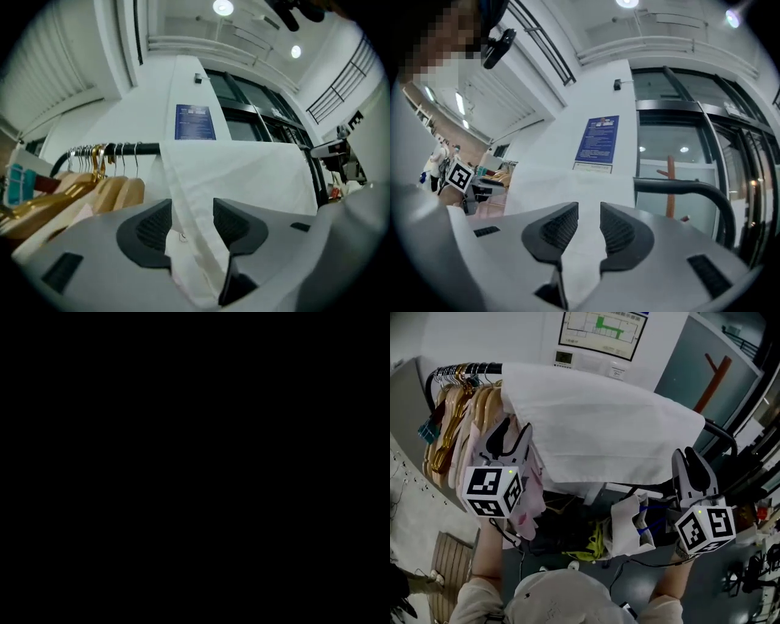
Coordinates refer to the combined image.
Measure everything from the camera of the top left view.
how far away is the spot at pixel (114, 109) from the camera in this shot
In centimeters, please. 68.7 cm.
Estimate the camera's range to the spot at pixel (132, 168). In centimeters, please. 50.2 cm.
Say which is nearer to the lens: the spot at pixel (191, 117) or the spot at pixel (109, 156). The spot at pixel (109, 156).
